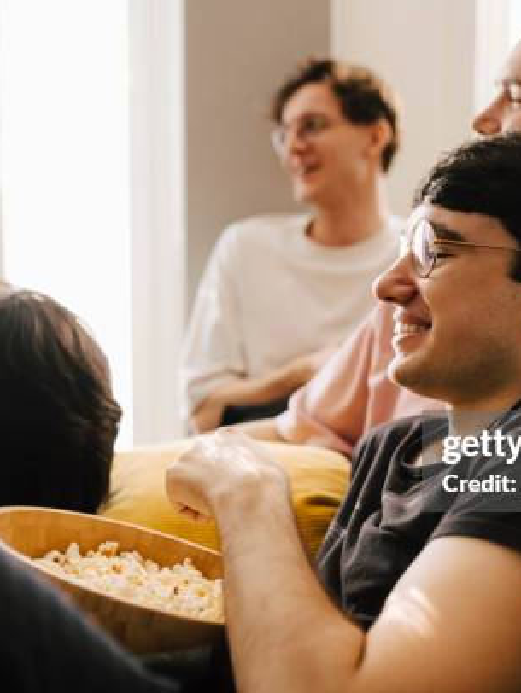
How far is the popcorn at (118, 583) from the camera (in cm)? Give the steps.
Opposite edges: (35, 559), (222, 606)
Real size ≈ 20.0 cm
Size in the image = √((222 − 35)² + (606 − 559)²) = 193 px
Focal length ≈ 1130 px
Distance = focal length × real size ÷ size in the image = 1130 × 20.0 ÷ 193 = 117.1 cm
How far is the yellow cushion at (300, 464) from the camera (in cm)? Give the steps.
Opposite edges: (109, 487), (341, 501)
Real size ≈ 34.0 cm
Size in the image = √((341 − 109)² + (501 − 487)²) = 232 px
Distance = focal length × real size ÷ size in the image = 1130 × 34.0 ÷ 232 = 165.6 cm
